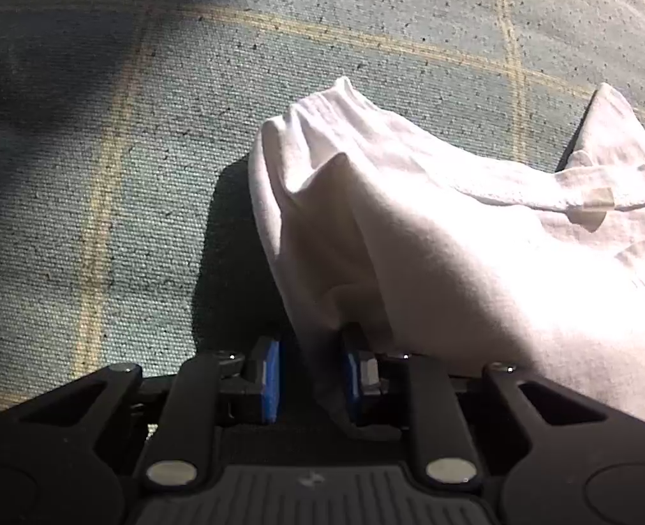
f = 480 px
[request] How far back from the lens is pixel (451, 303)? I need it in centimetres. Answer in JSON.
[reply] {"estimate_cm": 12.4}
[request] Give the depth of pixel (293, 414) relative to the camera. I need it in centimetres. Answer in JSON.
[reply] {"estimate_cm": 14.7}
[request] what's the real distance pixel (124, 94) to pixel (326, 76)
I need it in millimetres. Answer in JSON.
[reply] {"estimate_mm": 75}
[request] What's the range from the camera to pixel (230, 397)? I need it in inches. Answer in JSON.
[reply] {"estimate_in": 3.7}
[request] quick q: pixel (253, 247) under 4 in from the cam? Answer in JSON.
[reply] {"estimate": false}
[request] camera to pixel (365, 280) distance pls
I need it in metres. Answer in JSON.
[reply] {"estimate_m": 0.143}
